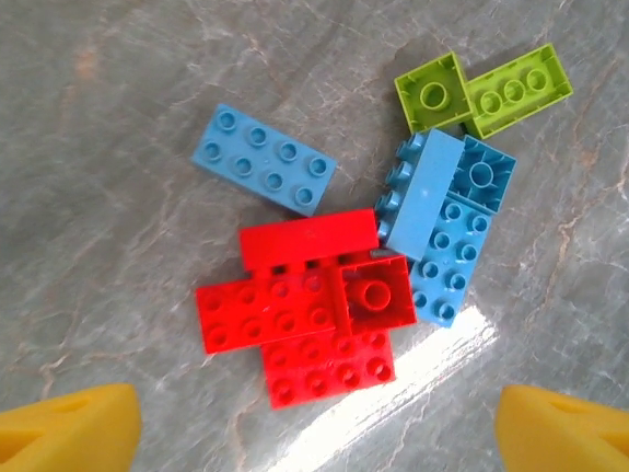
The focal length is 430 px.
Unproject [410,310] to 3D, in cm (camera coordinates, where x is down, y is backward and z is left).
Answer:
(3.3, -19.3, -4.3)

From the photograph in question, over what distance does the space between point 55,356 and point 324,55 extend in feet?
0.679

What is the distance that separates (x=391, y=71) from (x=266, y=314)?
150 millimetres

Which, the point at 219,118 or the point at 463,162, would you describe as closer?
the point at 219,118

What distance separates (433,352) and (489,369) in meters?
0.036

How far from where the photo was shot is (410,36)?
0.804 ft

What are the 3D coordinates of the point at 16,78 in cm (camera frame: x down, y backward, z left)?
(-7.7, -20.9, 14.6)

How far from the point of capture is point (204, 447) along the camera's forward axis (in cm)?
21.5

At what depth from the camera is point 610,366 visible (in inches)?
10.09

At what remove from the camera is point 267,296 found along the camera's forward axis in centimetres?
20.5

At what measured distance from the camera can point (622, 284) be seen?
260mm

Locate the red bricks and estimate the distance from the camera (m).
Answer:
(294, 320), 0.204 m

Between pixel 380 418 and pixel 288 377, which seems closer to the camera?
pixel 288 377

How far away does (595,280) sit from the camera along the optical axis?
0.844ft

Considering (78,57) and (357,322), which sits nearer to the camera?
(357,322)

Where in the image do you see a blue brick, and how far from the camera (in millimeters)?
(426, 200), 208 millimeters

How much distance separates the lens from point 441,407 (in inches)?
9.34

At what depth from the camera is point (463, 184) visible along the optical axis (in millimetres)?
228

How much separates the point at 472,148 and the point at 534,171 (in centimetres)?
5.4
